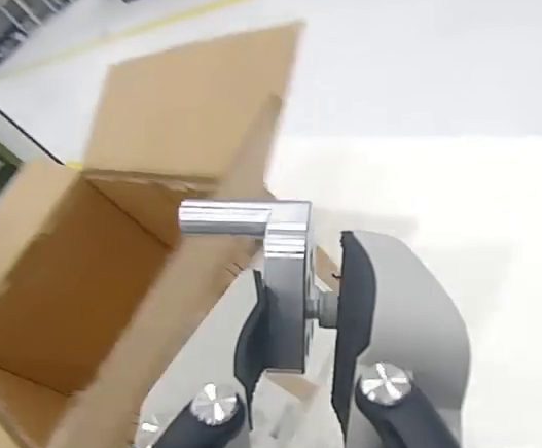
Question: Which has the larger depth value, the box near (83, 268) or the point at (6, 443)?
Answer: the box near (83, 268)

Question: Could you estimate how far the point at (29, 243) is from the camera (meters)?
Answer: 0.535 m

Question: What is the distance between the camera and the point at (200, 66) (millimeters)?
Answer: 429 mm

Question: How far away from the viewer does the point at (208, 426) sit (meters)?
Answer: 0.079 m

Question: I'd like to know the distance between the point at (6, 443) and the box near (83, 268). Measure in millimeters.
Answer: 255 mm

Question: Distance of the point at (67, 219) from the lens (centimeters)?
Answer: 55.3 cm

